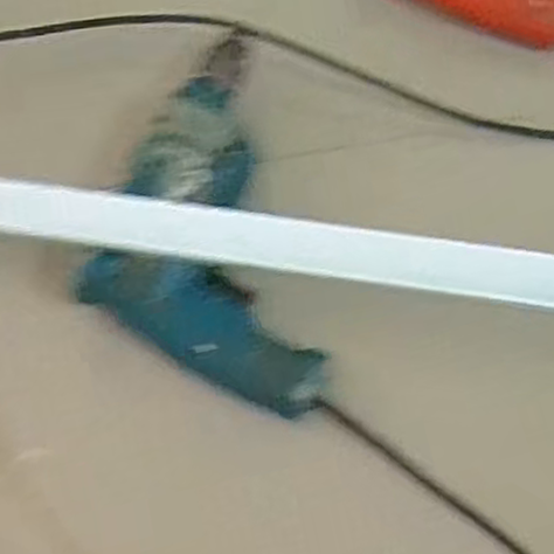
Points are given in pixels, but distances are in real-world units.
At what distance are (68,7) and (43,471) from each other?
1.125 ft

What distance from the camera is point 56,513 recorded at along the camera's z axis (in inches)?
21.53

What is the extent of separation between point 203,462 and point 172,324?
8.6 cm

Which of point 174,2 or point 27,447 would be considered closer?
point 27,447

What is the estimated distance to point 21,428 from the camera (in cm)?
55.5

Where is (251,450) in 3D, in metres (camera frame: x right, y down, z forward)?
(-0.015, 0.105, 0.538)

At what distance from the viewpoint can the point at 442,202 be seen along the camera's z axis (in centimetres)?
62.5

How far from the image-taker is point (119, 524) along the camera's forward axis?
0.543 meters

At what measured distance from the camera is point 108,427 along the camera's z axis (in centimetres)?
55.0

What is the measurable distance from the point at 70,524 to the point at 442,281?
26.8 cm

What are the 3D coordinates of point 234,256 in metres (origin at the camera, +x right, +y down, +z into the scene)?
(-0.025, -0.013, 0.531)

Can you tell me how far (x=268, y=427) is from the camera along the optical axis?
0.540 m

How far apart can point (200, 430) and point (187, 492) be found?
3.7cm

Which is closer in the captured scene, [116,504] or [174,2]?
[116,504]

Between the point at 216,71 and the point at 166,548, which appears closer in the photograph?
the point at 166,548

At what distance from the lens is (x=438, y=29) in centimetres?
65.0

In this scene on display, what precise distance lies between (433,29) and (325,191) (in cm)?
15.0

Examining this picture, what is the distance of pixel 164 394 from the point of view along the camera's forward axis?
54.9 cm

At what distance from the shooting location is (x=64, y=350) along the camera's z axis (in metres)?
0.554

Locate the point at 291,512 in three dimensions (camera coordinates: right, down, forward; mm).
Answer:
(9, 141, 531)

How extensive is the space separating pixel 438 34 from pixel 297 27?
0.109 metres
